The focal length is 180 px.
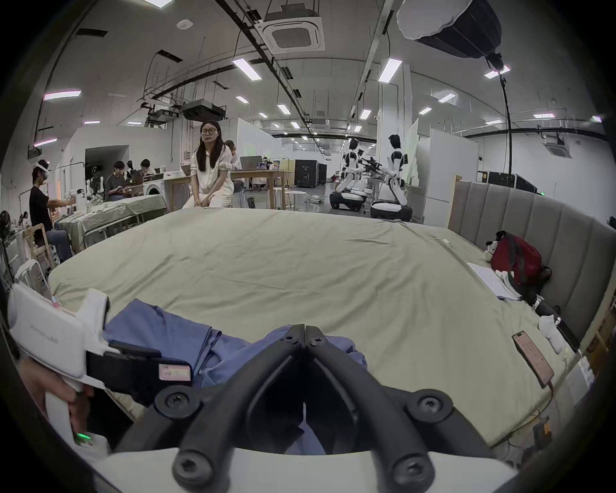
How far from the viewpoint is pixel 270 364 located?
6.8 centimetres

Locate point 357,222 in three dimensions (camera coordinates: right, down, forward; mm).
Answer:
(272, -135, 981)

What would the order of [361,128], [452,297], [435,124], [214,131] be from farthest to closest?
[361,128] > [435,124] > [214,131] > [452,297]

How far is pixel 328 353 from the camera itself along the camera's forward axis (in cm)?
7.5

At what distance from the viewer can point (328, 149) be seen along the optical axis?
7284 millimetres

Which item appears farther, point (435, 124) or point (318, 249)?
point (435, 124)

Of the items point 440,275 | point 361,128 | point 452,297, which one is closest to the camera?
point 452,297

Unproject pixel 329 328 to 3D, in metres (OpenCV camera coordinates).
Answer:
(0.037, 0.139, 0.287)

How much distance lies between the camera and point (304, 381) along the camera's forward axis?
8.1cm

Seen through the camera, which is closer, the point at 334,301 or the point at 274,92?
the point at 334,301

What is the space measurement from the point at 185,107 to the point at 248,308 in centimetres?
763.8

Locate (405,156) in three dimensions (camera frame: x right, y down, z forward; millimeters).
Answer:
(1572, -1452, 2455)

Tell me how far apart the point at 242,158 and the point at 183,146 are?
6.173m

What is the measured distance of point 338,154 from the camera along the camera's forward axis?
7.293 m

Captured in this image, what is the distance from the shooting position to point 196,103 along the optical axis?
4.171m

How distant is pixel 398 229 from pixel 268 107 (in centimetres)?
828.8

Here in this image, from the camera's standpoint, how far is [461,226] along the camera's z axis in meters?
0.854

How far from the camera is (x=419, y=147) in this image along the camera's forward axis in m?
2.818

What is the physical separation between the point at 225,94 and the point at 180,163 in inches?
130.20

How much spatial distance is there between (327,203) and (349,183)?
0.874 metres

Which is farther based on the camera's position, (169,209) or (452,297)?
(169,209)

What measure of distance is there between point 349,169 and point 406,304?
11.829 ft

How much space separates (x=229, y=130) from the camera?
18.637 feet
